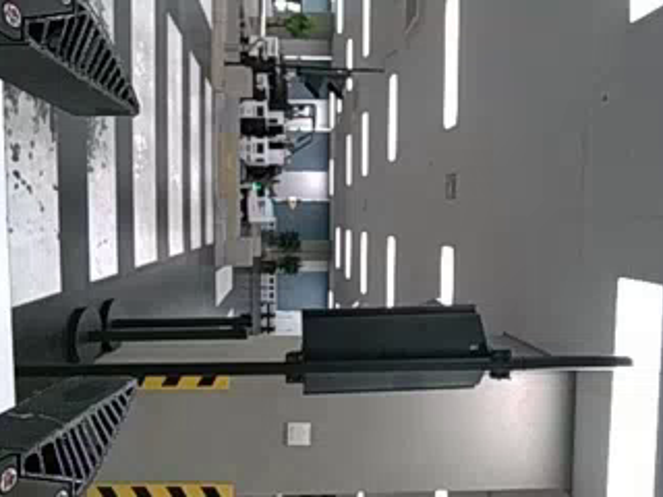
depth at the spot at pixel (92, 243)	2.446m
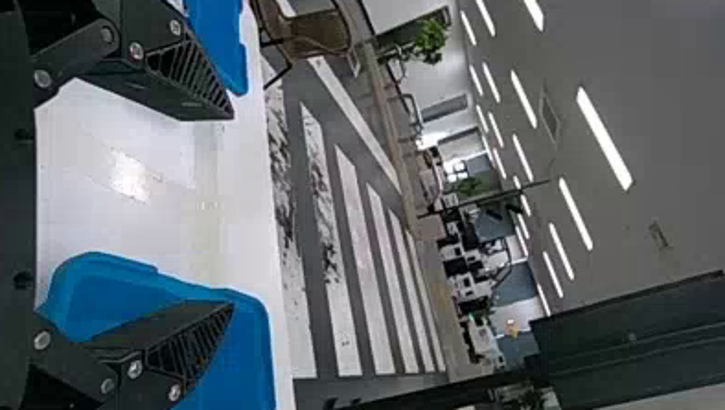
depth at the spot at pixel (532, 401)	10.551m
